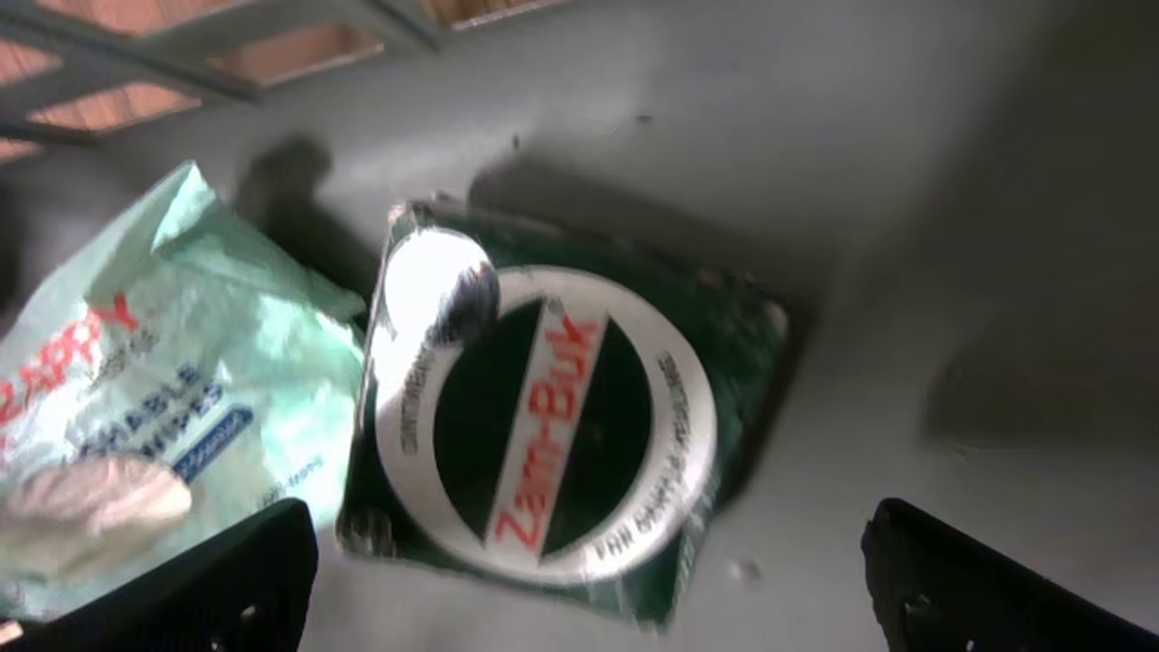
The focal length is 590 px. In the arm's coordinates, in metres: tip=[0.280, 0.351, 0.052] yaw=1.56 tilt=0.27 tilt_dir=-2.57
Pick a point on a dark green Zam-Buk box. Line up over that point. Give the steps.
Dark green Zam-Buk box: at (571, 415)
Going straight down, the gripper lands at: (582, 519)
Gap right in the picture ≈ -0.001 m
Gap up in the picture ≈ 0.019 m
Picture right, in the arm's axes = (cos(yaw), sin(yaw)) = (cos(1.56), sin(1.56)) = (0.011, 1.000)
Picture up, in the arm's axes = (-sin(yaw), cos(yaw)) = (-1.000, 0.011)
Move = gap right · picture right + gap up · picture up = -0.001 · (0.011, 1.000) + 0.019 · (-1.000, 0.011) = (-0.019, -0.001) m
Target = tip + move = (0.280, 0.351) + (-0.019, -0.001) = (0.261, 0.350) m
Length of the move = √((-0.019)² + (-0.001)²) = 0.019 m
Lined up already (within 0.02 m)? 0.019 < 0.02, so yes
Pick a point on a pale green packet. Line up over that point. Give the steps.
Pale green packet: at (154, 435)
Going straight down, the gripper lands at: (582, 519)
Gap right in the picture ≈ -0.077 m
Gap up in the picture ≈ 0.010 m
Picture right, in the arm's axes = (cos(yaw), sin(yaw)) = (cos(1.56), sin(1.56)) = (0.011, 1.000)
Picture up, in the arm's axes = (-sin(yaw), cos(yaw)) = (-1.000, 0.011)
Move = gap right · picture right + gap up · picture up = -0.077 · (0.011, 1.000) + 0.010 · (-1.000, 0.011) = (-0.011, -0.077) m
Target = tip + move = (0.280, 0.351) + (-0.011, -0.077) = (0.269, 0.274) m
Length of the move = √((-0.011)² + (-0.077)²) = 0.078 m
Lined up already (within 0.02 m)? 0.078 ≥ 0.02, so no
